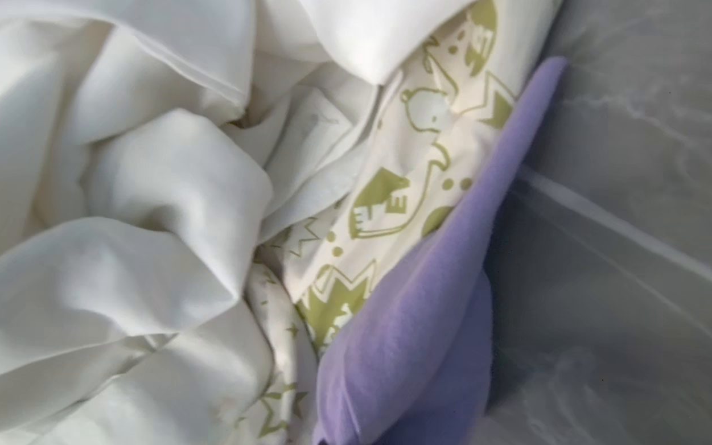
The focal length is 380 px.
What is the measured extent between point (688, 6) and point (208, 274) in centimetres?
15.6

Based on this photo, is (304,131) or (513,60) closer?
(513,60)

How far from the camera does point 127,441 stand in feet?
0.395

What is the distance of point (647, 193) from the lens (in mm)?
105

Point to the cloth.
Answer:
(398, 334)

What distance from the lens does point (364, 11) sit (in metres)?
0.129

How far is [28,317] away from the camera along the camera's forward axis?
10.2 cm

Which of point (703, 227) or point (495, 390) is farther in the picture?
point (495, 390)

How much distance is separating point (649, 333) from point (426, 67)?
10.4cm

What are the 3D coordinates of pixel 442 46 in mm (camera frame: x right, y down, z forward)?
(31, -59, 142)

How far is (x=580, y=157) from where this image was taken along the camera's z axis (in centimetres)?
12.2

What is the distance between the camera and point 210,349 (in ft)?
0.463

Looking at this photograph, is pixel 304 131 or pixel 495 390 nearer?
pixel 495 390

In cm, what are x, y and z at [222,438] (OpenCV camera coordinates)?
(-4.7, 7.1, 13.0)

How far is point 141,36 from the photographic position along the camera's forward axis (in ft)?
0.365

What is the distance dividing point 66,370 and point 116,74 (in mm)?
90

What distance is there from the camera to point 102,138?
0.416ft

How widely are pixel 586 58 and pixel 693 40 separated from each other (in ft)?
0.091
